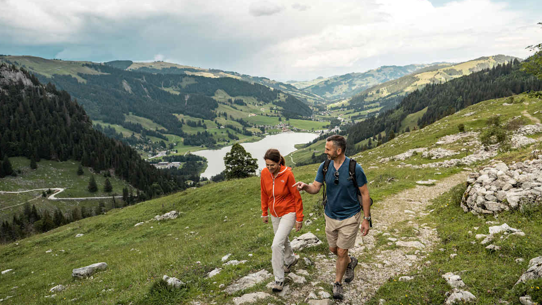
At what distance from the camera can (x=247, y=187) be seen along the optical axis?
1234 inches

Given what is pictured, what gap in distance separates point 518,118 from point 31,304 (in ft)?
193

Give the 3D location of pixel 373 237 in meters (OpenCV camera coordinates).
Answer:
(4.62, 3.76, 11.45)

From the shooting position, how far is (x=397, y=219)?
1371cm

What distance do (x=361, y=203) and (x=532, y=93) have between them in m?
29.2

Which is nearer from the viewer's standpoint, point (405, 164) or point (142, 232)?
point (142, 232)

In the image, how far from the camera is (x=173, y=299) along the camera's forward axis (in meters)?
7.92

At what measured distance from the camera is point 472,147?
32.8m

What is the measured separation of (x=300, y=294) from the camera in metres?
7.34

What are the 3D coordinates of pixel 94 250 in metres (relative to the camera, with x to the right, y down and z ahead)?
(-14.19, 7.84, 22.20)

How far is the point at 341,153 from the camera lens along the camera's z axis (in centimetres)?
662

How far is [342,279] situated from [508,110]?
64.2m

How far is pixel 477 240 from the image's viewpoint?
859 cm

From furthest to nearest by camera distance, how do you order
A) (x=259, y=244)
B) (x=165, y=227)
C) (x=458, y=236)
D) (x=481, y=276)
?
(x=165, y=227), (x=259, y=244), (x=458, y=236), (x=481, y=276)

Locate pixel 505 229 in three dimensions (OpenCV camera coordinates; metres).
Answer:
(7.76, 2.51, 8.25)

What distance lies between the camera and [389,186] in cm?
2073

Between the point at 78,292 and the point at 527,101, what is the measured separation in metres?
81.1

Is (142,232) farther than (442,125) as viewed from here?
No

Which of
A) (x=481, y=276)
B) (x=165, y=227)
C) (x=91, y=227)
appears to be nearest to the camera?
(x=481, y=276)

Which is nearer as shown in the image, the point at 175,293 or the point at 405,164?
the point at 175,293

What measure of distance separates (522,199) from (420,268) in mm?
5754

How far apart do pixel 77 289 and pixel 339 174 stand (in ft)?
41.6

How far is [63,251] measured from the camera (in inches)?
925
